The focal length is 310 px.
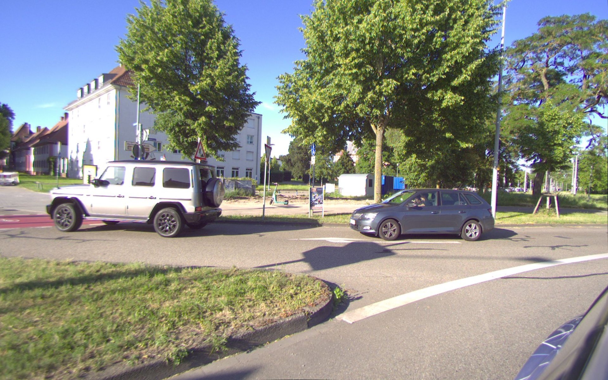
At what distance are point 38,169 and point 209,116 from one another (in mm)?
78789

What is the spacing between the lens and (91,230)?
8.67 metres

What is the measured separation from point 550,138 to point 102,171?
19.8 metres

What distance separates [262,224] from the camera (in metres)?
10.8

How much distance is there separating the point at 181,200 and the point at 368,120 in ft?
33.1

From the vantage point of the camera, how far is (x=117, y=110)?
3861cm

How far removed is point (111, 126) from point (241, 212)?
33.7 m

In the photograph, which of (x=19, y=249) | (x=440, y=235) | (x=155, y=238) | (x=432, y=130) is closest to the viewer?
(x=19, y=249)

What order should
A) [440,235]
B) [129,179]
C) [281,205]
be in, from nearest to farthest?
1. [129,179]
2. [440,235]
3. [281,205]

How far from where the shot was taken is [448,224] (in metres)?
8.82

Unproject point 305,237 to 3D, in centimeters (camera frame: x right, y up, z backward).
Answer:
(14, -133, -858)

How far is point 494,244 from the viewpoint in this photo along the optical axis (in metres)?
8.18

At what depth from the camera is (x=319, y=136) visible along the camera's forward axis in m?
12.7

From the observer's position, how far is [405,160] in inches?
1041

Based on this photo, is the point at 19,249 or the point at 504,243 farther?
the point at 504,243

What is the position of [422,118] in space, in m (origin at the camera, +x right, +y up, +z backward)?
(5.63, 3.00, -14.45)

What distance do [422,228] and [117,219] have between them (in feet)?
26.7

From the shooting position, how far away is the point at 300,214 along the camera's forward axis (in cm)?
1354

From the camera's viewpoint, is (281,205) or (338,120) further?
(281,205)

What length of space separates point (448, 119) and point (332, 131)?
4918mm

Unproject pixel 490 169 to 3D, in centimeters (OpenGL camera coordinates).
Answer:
(2055, 175, -3398)

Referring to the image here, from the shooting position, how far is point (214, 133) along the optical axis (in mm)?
19824

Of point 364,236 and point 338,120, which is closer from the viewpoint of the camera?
point 364,236
